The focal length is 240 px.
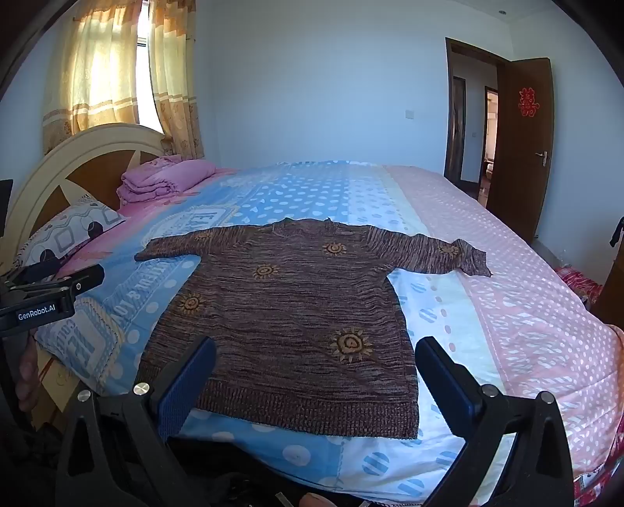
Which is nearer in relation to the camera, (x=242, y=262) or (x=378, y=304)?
(x=378, y=304)

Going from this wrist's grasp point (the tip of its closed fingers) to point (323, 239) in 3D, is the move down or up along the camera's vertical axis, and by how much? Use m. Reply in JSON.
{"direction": "up", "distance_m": 0.103}

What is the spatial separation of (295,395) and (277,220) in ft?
1.726

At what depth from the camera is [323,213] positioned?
68.8 cm

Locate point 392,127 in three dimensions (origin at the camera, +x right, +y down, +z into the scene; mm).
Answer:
(765, -1384, 1975)

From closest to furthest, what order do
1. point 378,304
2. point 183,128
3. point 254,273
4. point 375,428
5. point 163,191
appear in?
point 375,428, point 378,304, point 254,273, point 163,191, point 183,128

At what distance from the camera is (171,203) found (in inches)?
35.85

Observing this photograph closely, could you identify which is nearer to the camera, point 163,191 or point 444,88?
point 163,191

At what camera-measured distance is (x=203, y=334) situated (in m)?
0.323

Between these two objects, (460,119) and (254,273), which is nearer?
(254,273)

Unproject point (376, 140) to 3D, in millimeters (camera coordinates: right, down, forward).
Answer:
(614, -1259, 2073)

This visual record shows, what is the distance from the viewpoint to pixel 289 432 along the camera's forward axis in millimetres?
221

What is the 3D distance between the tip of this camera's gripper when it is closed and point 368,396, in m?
0.171

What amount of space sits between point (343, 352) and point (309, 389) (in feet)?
0.219

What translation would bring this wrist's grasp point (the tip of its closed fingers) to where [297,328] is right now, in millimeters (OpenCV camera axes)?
(-25, 47, 196)

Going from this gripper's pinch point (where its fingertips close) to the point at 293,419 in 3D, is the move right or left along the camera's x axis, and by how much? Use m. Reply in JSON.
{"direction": "left", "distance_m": 0.025}

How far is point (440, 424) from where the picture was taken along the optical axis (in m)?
0.208

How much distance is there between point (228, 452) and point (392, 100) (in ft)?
8.516

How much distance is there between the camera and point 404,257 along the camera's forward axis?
0.471m

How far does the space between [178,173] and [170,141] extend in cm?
55.8

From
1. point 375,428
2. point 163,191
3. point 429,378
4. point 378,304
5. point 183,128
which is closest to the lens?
point 429,378

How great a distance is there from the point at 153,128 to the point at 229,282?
1.565 metres

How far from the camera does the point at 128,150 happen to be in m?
1.008

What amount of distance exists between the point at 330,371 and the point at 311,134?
2363mm

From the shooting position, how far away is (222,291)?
41.0cm

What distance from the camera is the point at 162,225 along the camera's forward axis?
708 mm

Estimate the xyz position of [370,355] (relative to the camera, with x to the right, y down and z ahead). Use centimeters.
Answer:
(7.1, 11.1, 28.7)
